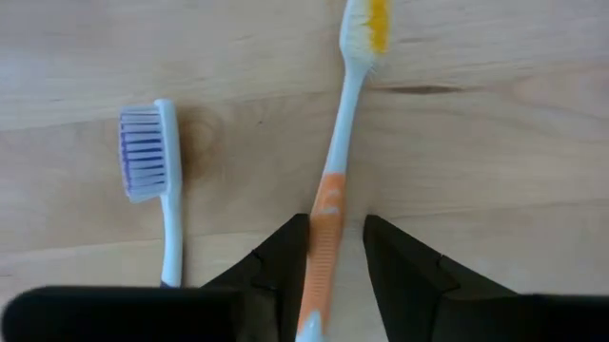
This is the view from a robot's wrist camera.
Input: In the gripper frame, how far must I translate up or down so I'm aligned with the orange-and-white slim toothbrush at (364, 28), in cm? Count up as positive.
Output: 6.4
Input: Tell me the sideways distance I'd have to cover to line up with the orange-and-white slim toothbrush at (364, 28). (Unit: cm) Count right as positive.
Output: 0.6
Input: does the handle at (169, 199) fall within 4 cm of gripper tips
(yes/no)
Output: No
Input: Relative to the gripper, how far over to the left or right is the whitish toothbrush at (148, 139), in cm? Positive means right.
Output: -5.9
